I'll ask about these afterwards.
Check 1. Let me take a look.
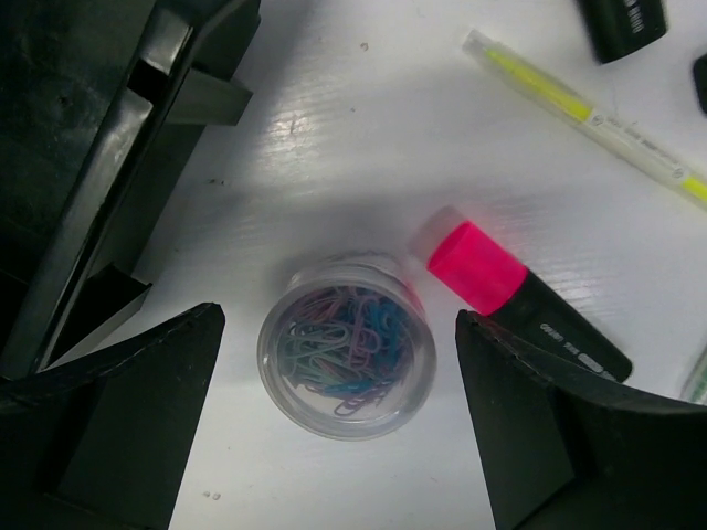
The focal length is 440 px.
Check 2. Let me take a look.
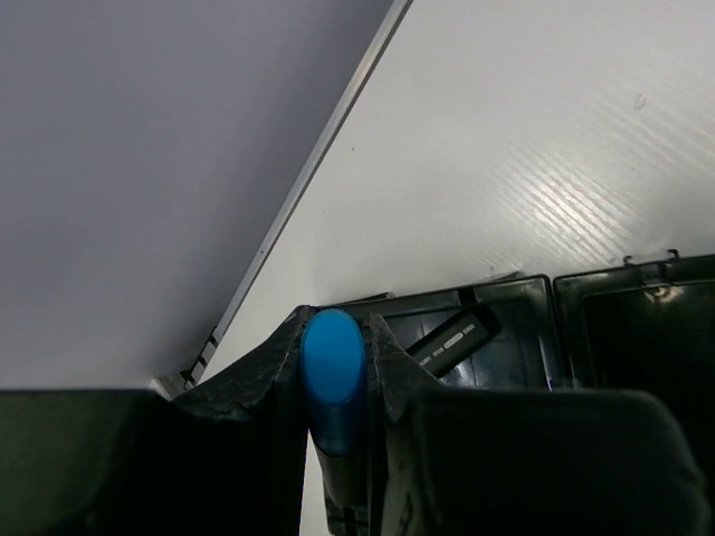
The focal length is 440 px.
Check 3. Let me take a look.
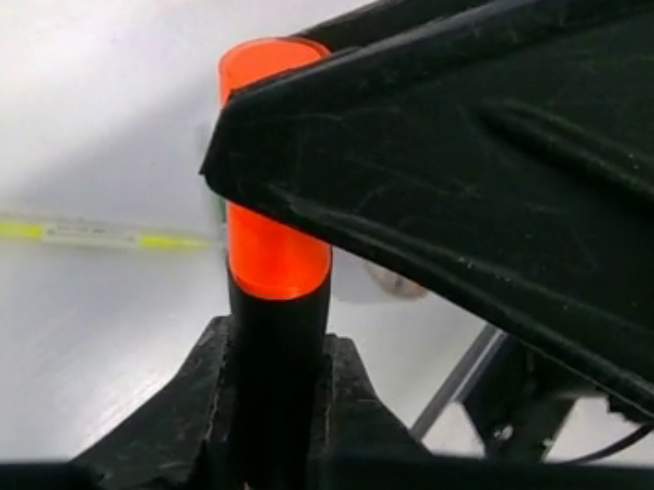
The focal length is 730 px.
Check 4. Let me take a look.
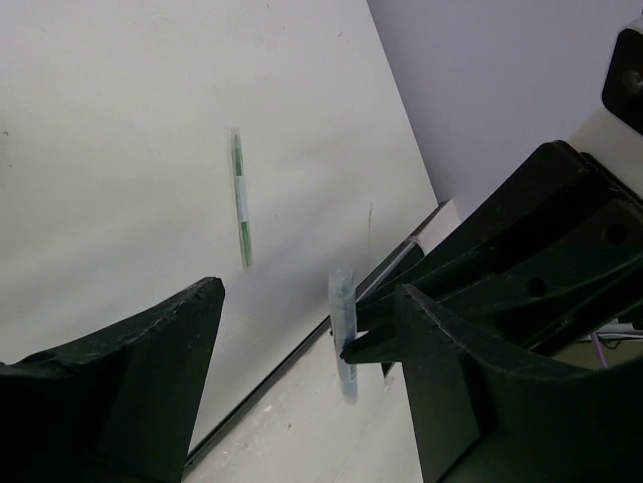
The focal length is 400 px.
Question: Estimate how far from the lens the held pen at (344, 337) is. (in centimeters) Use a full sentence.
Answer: In camera coordinates, the held pen at (344, 337) has a depth of 16.9 cm.

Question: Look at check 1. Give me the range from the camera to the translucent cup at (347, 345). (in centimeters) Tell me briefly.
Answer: The depth of the translucent cup at (347, 345) is 15.0 cm.

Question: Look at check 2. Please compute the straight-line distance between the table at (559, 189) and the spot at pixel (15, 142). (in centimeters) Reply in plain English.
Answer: Straight-line distance, the table at (559, 189) to the spot at pixel (15, 142): 29.2 cm.

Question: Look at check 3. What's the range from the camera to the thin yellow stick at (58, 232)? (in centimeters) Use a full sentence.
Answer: From the lens, the thin yellow stick at (58, 232) is about 33.7 cm away.

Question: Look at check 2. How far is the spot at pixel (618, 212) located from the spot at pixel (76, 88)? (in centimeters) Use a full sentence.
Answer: The distance from the spot at pixel (618, 212) to the spot at pixel (76, 88) is 29.3 cm.

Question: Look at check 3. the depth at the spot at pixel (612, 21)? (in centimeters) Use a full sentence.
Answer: The camera sees the spot at pixel (612, 21) at a depth of 8.3 cm.

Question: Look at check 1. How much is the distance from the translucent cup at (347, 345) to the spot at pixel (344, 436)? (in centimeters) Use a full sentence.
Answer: From the translucent cup at (347, 345) to the spot at pixel (344, 436) it is 3.1 cm.

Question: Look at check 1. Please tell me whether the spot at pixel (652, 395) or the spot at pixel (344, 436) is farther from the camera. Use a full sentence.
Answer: Between the spot at pixel (652, 395) and the spot at pixel (344, 436), the more distant from the lens is the spot at pixel (344, 436).

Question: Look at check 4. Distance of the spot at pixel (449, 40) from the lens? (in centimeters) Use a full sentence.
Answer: The camera is separated from the spot at pixel (449, 40) by 67.4 cm.

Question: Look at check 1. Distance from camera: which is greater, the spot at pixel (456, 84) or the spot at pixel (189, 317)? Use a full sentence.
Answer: Of the spot at pixel (456, 84) and the spot at pixel (189, 317), the one with the larger depth is the spot at pixel (456, 84).

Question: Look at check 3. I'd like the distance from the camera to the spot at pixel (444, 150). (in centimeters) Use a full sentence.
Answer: In camera coordinates, the spot at pixel (444, 150) has a depth of 9.0 cm.

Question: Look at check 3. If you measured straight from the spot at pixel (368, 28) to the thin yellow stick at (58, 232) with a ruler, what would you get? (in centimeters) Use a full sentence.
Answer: The vector from the spot at pixel (368, 28) to the thin yellow stick at (58, 232) has a length of 26.0 cm.

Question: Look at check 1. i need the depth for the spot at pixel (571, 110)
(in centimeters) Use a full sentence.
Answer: Along the camera's viewing axis, the spot at pixel (571, 110) is 16.4 cm out.

